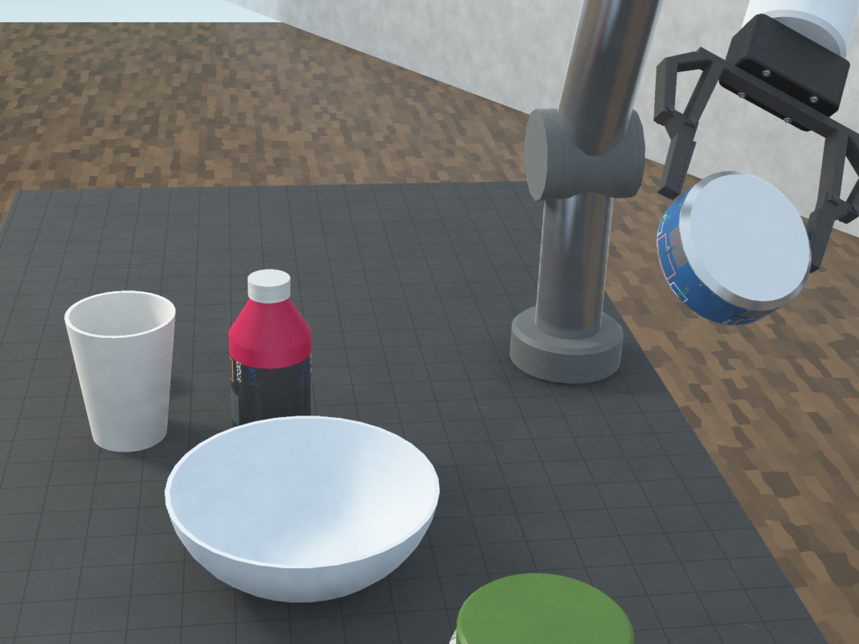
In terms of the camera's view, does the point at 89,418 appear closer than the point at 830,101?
No

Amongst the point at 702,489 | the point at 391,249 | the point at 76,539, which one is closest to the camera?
the point at 76,539

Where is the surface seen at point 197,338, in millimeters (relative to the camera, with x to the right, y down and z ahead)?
(-205, 15, 1137)

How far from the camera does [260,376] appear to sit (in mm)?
917

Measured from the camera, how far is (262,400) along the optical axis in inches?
36.43

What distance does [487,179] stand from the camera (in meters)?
3.56

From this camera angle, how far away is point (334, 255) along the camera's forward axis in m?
1.31

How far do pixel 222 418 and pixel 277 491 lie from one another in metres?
0.14

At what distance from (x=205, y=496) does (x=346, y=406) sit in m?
0.20

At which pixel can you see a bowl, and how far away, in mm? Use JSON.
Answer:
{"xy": [302, 506], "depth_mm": 895}

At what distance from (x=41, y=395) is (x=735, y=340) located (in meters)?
1.93

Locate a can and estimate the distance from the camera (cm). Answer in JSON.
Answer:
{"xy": [734, 248], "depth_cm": 71.7}

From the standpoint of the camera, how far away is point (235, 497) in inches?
34.70

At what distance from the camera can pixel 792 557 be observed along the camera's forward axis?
2028mm

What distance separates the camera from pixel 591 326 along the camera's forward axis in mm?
1083

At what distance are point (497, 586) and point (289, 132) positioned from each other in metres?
3.36

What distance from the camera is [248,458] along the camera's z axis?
2.934 feet

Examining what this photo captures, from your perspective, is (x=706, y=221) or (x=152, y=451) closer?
(x=706, y=221)

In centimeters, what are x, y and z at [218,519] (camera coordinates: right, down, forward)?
(-14.1, 13.3, 86.3)
